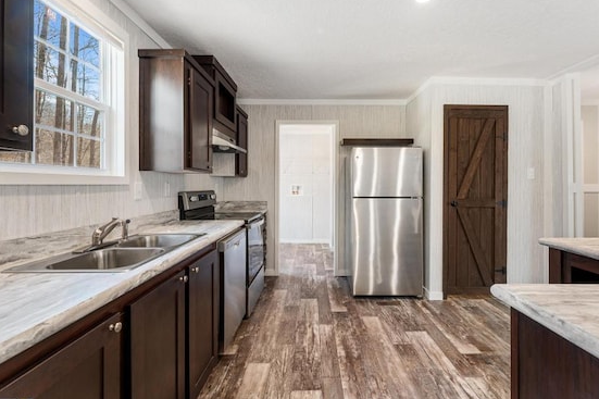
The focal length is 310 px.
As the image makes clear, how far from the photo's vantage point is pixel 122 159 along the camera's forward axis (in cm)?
205

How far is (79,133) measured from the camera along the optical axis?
1.84 metres

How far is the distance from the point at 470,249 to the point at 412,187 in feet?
3.07

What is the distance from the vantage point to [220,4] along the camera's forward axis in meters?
2.04

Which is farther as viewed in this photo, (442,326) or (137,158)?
(442,326)

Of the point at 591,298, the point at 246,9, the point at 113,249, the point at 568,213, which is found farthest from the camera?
the point at 568,213

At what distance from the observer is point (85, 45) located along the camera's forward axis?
1.85m

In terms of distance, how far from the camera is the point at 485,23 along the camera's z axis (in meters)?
2.18

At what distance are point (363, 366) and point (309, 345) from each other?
1.53 feet

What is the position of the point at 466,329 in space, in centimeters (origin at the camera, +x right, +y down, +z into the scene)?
(144, 112, 264)

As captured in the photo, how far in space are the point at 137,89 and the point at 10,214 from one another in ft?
3.94

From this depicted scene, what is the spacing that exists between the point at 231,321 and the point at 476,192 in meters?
2.84

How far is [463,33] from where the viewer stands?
2337 mm

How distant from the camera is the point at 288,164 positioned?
6.70m

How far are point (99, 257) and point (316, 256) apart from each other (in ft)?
13.9

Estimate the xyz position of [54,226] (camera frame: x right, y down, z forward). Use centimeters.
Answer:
(-116, 13, 154)

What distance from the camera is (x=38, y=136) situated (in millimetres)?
1570

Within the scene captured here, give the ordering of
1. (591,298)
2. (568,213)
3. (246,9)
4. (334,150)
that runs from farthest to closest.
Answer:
(334,150), (568,213), (246,9), (591,298)

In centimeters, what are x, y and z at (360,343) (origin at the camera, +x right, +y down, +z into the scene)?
(49, 113, 246)

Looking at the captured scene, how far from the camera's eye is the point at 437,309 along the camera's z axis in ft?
10.2

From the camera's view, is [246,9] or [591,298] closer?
[591,298]

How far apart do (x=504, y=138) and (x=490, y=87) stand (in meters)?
0.59

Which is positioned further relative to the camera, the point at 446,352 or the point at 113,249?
the point at 446,352
